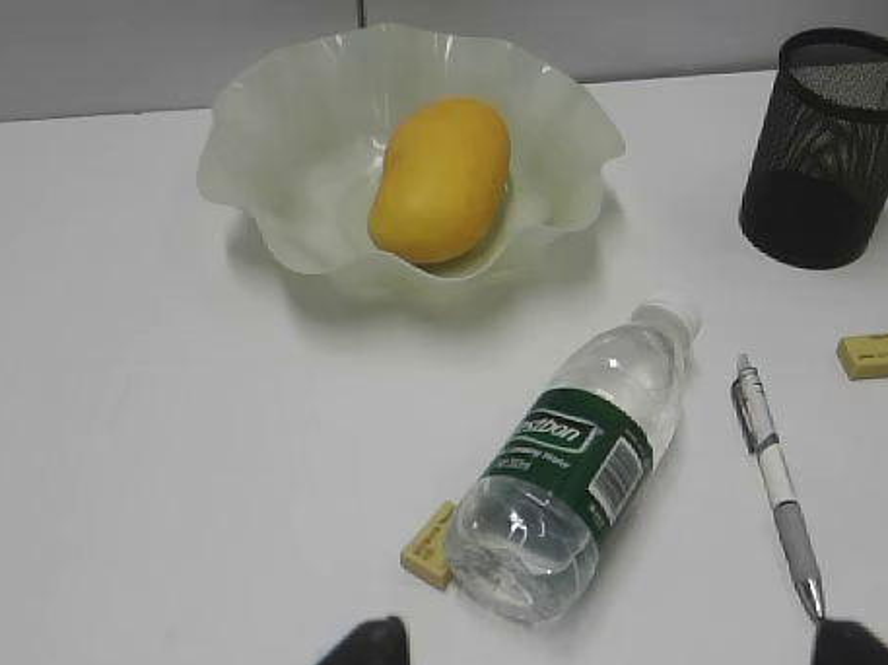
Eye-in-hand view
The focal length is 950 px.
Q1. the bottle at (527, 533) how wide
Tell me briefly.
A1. Measured across, the bottle at (527, 533) comes to 53 mm.

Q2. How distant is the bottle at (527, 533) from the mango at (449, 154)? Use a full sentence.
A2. The actual distance between the mango at (449, 154) and the bottle at (527, 533) is close to 238 mm.

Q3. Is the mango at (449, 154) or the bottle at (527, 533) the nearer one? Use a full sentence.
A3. Comparing the mango at (449, 154) with the bottle at (527, 533), the nearer to the camera is the bottle.

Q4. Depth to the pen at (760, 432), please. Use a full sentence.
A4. The range from the camera to the pen at (760, 432) is 451 mm.

